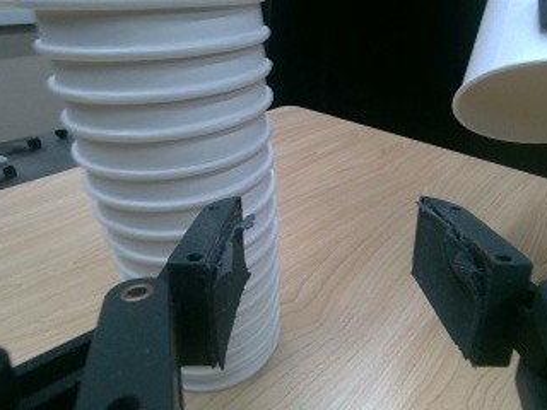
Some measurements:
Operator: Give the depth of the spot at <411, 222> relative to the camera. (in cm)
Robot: approximately 34.7 cm
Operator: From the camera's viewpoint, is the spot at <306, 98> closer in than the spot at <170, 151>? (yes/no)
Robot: no
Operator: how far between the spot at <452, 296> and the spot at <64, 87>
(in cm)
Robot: approximately 13.8 cm
